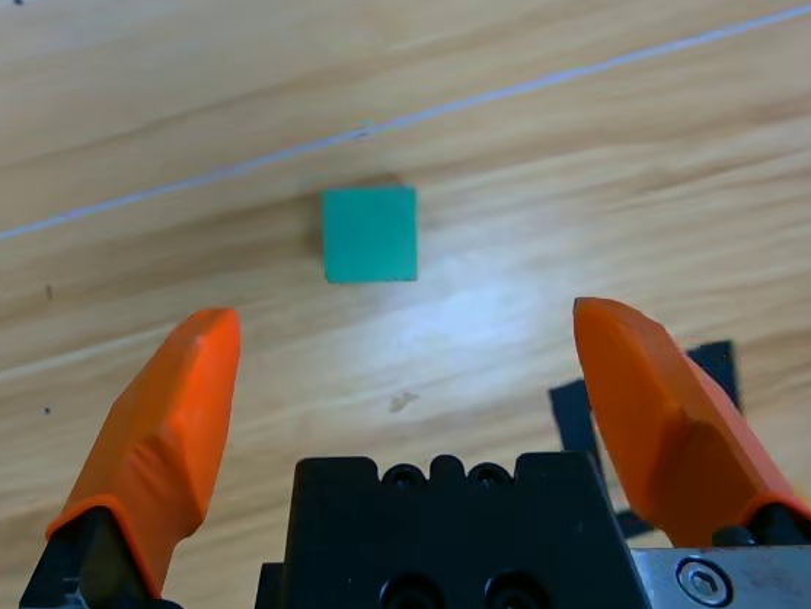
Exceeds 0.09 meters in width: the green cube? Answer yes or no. no
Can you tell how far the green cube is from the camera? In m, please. 0.244 meters
